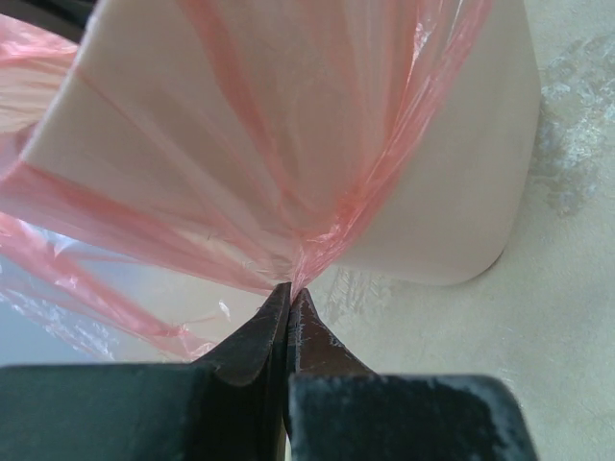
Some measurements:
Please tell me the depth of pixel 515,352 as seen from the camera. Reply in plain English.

Pixel 515,352 has a depth from the camera of 9.4 inches.

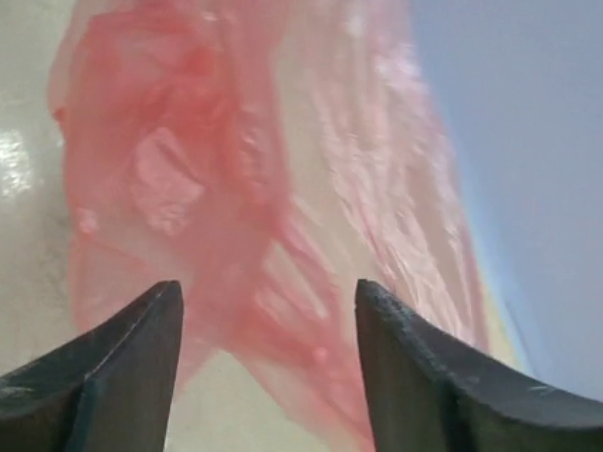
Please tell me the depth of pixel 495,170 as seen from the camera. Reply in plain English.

Pixel 495,170 has a depth from the camera of 23.9 inches.

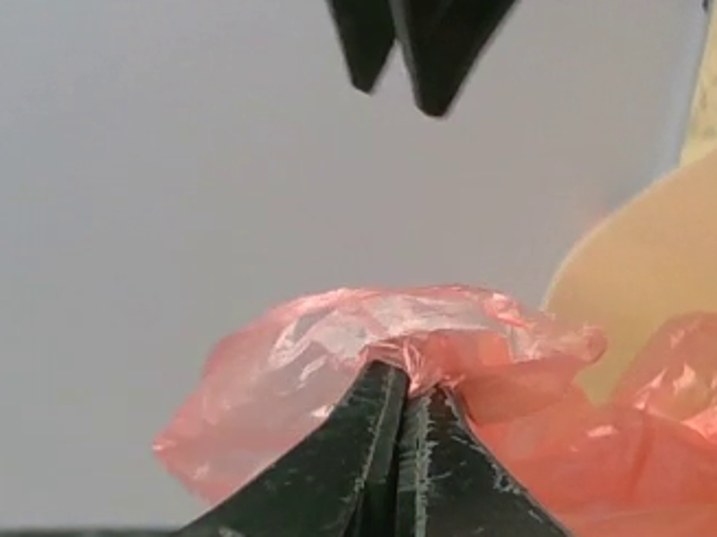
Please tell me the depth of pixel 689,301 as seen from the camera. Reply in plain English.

Pixel 689,301 has a depth from the camera of 18.1 inches.

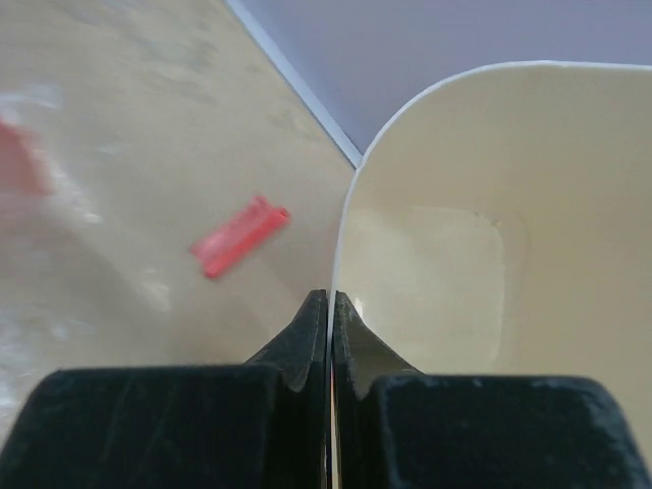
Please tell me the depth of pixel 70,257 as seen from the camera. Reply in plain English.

Pixel 70,257 has a depth from the camera of 16.1 inches.

